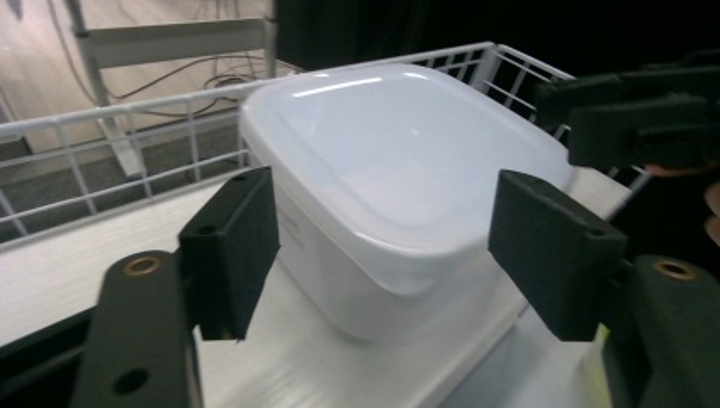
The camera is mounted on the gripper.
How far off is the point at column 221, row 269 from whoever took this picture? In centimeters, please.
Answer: 7.8 cm.
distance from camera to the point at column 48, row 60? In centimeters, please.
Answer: 172.7 cm.
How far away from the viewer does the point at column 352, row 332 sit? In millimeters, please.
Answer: 150 mm.
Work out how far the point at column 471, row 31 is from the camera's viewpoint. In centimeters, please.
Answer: 64.1 cm.
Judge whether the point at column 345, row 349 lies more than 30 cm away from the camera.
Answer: No.
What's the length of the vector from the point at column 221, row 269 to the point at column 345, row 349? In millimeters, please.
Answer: 85 mm.
